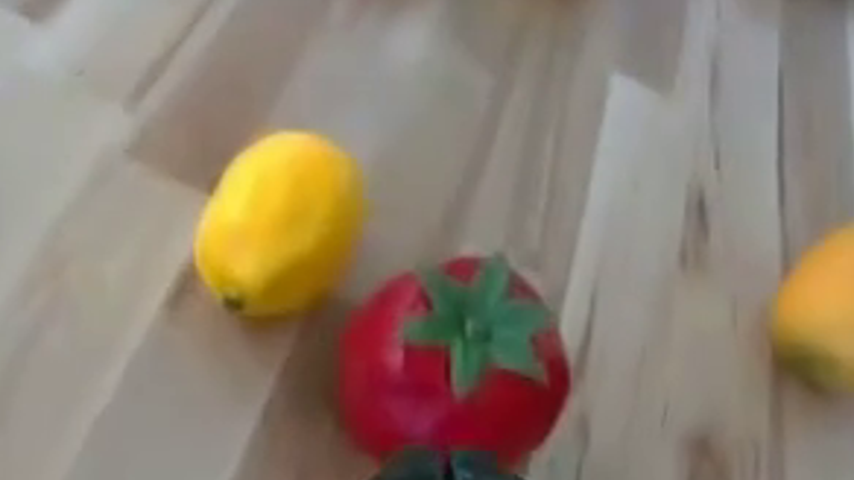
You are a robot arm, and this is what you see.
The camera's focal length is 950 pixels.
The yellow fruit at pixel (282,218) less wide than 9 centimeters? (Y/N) Y
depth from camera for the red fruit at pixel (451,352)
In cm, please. 25.3 centimeters
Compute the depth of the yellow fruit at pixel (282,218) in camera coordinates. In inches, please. 11.2 inches
